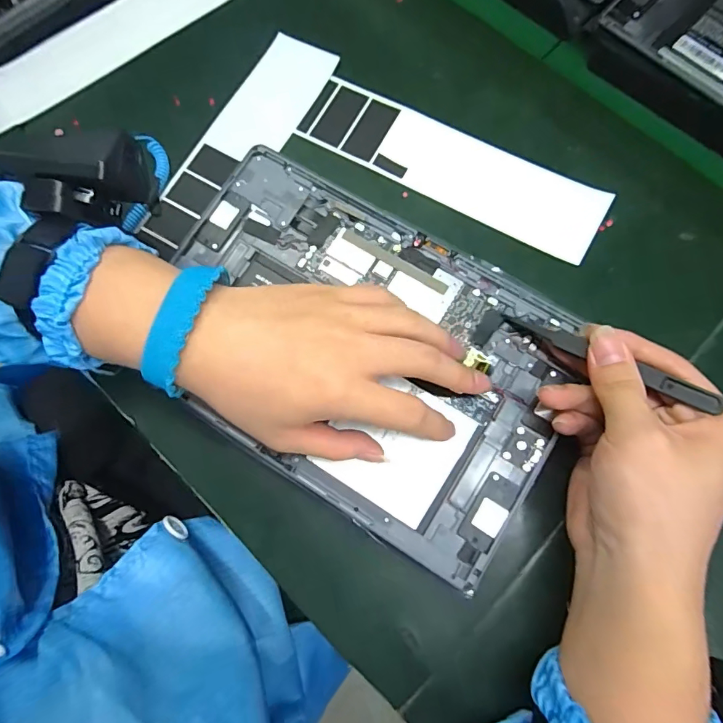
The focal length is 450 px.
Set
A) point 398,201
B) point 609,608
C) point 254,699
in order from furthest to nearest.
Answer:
1. point 398,201
2. point 254,699
3. point 609,608

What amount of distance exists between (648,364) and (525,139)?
19.3 centimetres

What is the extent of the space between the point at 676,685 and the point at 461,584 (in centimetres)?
9.4

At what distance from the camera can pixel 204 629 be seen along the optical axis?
25.5 cm

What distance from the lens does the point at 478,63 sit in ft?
1.13

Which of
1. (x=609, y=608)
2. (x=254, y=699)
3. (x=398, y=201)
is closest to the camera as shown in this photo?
(x=609, y=608)

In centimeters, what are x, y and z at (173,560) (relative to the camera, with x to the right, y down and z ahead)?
(-11.9, 12.7, 28.3)

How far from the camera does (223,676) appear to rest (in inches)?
9.22

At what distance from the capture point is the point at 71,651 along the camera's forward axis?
21.6cm

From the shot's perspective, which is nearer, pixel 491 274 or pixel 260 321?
pixel 260 321

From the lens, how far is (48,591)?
251 mm

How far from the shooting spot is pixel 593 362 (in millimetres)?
229

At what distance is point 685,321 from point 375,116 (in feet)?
0.84

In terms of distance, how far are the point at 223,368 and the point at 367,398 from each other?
0.07 meters

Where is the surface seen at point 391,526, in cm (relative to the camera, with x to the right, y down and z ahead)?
(1.6, 9.2, 24.7)

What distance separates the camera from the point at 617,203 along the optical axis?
310 millimetres

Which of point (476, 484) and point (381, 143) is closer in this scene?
point (476, 484)

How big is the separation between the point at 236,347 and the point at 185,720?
6.94 inches

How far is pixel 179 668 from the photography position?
232 millimetres

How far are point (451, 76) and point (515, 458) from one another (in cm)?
28.6

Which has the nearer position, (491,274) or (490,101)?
(491,274)

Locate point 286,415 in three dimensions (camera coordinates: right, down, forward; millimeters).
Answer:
(-36, 26, 215)

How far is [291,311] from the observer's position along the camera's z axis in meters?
0.22
